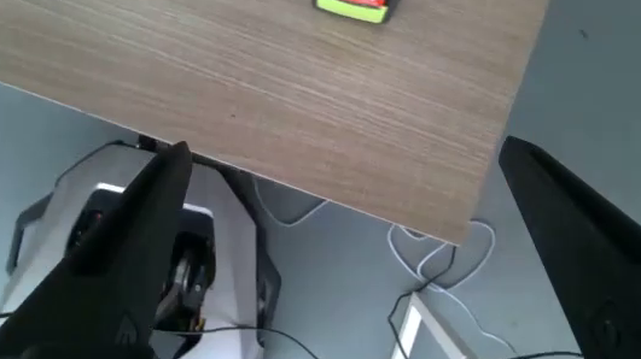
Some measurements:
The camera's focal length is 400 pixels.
Could you estimate how far point x=419, y=1 is from the camera (m)?
Answer:
0.32 metres
Can you estimate how far point x=402, y=280 is from point x=283, y=36 (m)?
Answer:
0.87 metres
Order point x=344, y=258 and point x=129, y=82 by distance to the camera: which is closest?
Answer:
point x=129, y=82
how far away is point x=297, y=64 from the camera in this shot
[m]
Answer:
0.32 metres
Is the distance from the camera to point x=283, y=36 smaller than the distance from the camera to point x=524, y=280?
Answer:
yep
